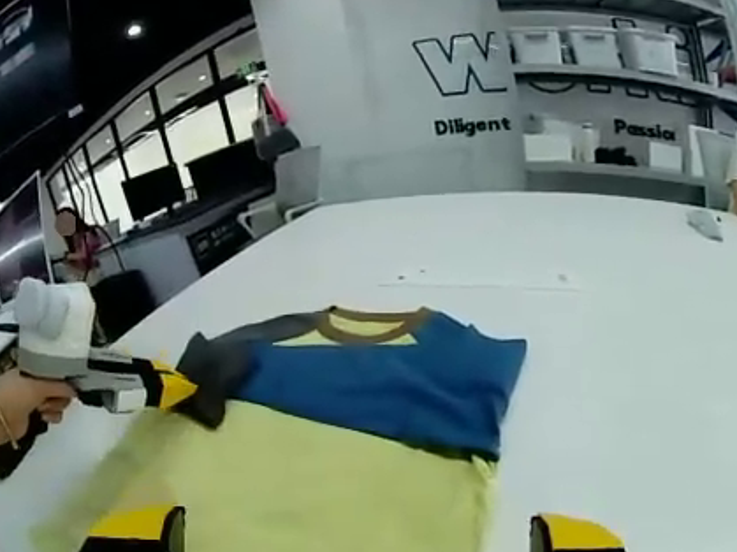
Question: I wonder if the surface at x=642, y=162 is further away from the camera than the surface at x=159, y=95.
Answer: No.

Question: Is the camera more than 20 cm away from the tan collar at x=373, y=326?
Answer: Yes.

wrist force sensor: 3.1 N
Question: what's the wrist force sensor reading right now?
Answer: the wrist force sensor reads 3.1 N.

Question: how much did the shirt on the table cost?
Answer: i can't tell the shirt's price from a photo.

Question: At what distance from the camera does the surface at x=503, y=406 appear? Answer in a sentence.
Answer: The z-distance from the camera to the surface at x=503, y=406 is 26 cm.

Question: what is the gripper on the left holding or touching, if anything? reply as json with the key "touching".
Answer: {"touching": "the dark grey sleeve of the shirt"}

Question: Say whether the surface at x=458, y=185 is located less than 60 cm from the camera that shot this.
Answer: No.

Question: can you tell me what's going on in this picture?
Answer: a yellow, blue and dark grey shirt is laid out on a white table in an office-like room, with a hand-held gripper at its left sleeve.

